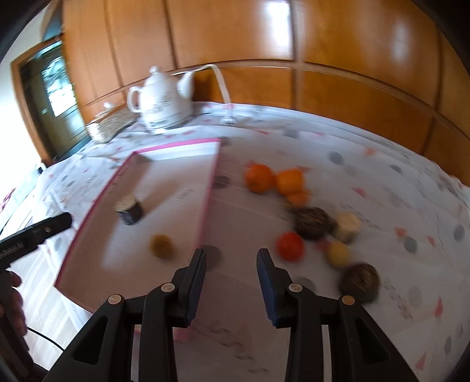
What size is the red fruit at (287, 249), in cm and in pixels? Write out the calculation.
Physical size ≈ 2.9 cm
Endpoints: (282, 259), (298, 234)
Size in pixels = √((298 − 282)² + (259 − 234)²) = 30 px
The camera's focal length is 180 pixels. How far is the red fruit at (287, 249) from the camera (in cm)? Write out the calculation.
Depth = focal length × physical size ÷ size in pixels = 180 × 2.9 ÷ 30 = 17.4 cm
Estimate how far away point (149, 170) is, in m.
0.311
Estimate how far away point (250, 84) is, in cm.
40.8
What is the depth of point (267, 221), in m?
0.214
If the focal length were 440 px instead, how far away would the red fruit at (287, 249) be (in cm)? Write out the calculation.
Depth = focal length × physical size ÷ size in pixels = 440 × 2.9 ÷ 30 = 42.5 cm
